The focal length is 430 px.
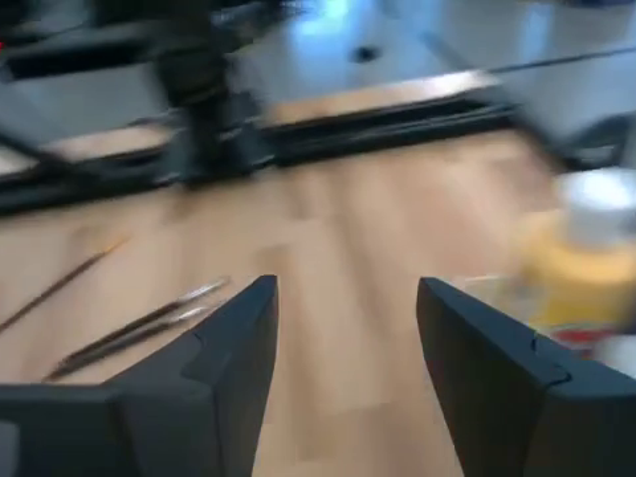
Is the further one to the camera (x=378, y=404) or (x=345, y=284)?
(x=345, y=284)

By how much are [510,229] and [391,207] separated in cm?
11.4

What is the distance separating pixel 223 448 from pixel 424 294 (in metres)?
0.057

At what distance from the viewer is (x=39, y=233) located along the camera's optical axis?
0.455 meters

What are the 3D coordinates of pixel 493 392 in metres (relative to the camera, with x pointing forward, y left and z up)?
(0.071, -0.029, -0.026)

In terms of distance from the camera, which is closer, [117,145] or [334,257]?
[334,257]

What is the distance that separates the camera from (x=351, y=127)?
0.539 metres

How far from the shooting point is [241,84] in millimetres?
466

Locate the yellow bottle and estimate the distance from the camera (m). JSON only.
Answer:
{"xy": [588, 259], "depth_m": 0.179}

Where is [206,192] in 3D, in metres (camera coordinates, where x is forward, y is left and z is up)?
(0.485, 0.127, 0.052)

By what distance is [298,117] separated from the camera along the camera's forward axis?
584 mm

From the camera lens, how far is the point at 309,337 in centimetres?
33.0

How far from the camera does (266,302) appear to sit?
0.087 meters

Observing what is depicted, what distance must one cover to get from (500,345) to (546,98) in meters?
2.732

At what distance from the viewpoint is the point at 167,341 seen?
338 millimetres

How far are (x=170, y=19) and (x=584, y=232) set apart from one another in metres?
0.385

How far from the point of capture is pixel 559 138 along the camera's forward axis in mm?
470

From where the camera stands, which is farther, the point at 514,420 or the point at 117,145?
the point at 117,145
